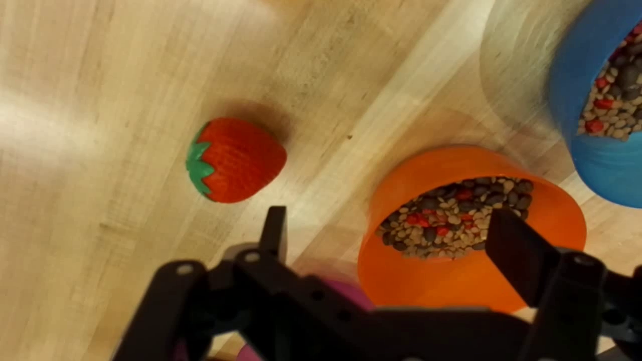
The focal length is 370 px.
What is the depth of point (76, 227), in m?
0.255
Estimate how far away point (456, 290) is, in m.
0.256
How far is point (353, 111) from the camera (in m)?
0.204
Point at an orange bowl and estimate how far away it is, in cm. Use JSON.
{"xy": [426, 281], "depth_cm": 26.0}
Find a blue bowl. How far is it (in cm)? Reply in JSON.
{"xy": [607, 167], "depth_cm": 19.3}
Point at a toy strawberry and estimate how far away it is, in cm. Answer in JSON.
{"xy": [241, 160], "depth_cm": 17.8}
